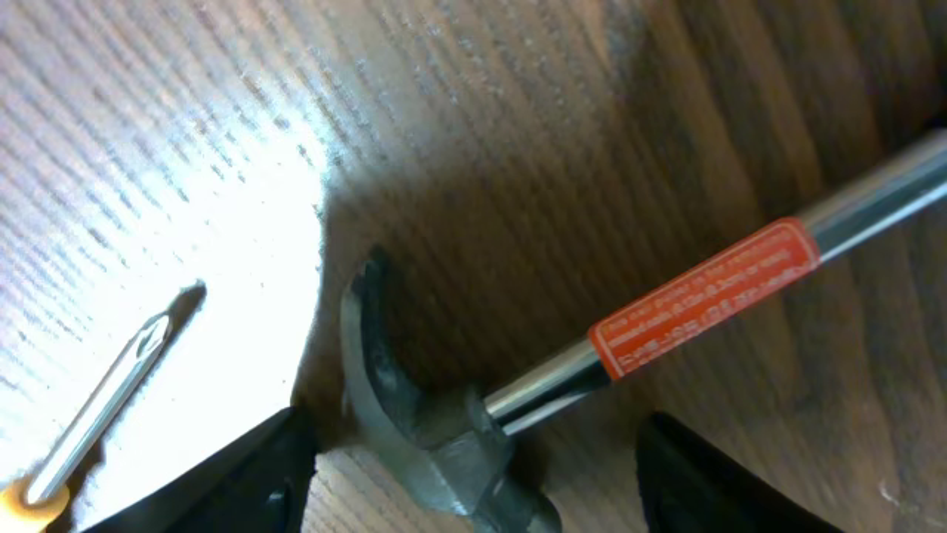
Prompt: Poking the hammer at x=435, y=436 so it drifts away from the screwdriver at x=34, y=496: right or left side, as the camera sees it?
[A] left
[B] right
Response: A

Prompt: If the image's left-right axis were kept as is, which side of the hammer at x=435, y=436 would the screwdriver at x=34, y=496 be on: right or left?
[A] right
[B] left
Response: B

